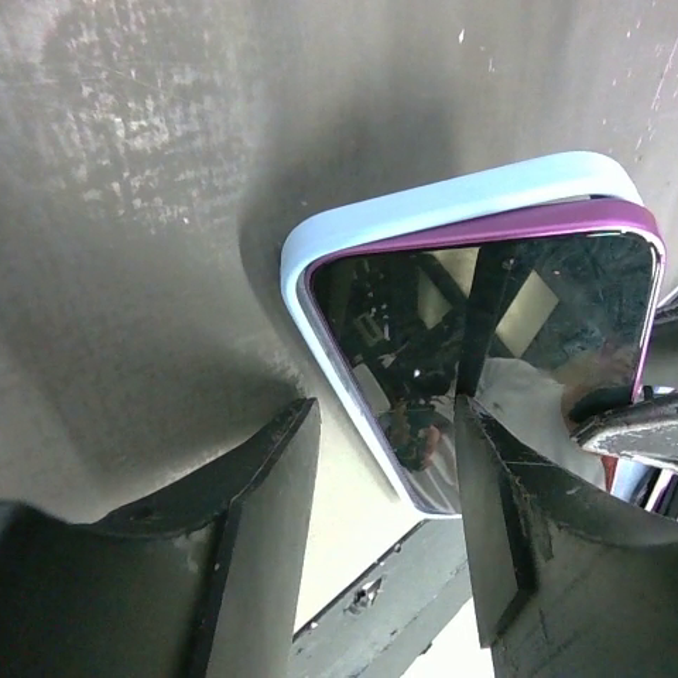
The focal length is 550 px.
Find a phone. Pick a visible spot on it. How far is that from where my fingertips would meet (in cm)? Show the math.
Where the fingertips would meet: at (382, 411), depth ≈ 14.9 cm
Phone: at (502, 295), depth ≈ 11.6 cm
Forward = object depth − fingertip depth = 11.6 − 14.9 = -3.3 cm
Right of the fingertips ≈ 2.5 cm
Down from the fingertips ≈ -2.8 cm
Distance = √(forward² + right² + down²) = √((-3.3)² + 2.5² + (-2.8)²) = 5.0 cm
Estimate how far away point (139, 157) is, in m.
0.090
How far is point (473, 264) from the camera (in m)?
0.110
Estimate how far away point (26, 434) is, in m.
0.096
